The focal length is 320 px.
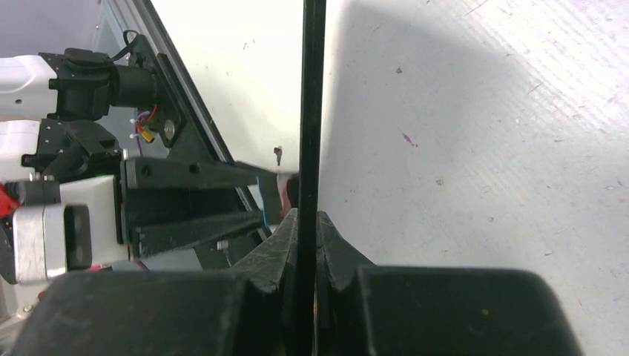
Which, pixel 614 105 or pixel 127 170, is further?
pixel 127 170

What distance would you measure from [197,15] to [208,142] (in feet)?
0.564

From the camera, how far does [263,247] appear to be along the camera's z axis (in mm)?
99

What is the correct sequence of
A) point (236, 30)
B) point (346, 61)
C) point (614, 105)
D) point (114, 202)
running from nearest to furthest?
1. point (614, 105)
2. point (114, 202)
3. point (346, 61)
4. point (236, 30)

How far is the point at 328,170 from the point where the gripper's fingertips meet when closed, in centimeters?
16.7

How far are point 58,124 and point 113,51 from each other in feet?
1.288

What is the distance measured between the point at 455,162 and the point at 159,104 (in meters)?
0.451

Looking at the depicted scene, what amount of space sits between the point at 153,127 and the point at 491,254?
0.511m

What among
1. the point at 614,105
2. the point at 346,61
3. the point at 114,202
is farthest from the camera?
the point at 346,61

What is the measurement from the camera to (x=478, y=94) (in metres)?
0.222

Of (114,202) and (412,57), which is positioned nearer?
(114,202)

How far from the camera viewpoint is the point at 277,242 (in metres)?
0.102

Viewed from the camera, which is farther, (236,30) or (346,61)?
(236,30)

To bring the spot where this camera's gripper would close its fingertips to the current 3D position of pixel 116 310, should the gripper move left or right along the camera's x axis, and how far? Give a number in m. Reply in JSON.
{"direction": "left", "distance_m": 0.016}

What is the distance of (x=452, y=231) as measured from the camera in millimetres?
243

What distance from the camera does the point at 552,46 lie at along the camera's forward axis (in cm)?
19.3

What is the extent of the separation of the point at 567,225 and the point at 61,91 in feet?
1.715

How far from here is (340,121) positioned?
299 mm

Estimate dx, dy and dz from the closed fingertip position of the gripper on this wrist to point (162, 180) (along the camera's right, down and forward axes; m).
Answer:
(-0.102, -0.016, 0.075)

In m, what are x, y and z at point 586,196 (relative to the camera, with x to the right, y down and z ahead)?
(0.164, 0.012, 0.190)

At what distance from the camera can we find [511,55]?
20.7 cm

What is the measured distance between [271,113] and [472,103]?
20.7cm

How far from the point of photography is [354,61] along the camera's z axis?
0.929ft

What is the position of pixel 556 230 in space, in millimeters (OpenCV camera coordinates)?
(155, 33, 201)

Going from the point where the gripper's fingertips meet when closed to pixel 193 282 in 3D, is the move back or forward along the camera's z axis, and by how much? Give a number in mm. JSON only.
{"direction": "back", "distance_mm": 117}

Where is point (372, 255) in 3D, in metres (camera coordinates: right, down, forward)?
(0.055, 0.070, 0.290)

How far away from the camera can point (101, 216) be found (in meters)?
0.215
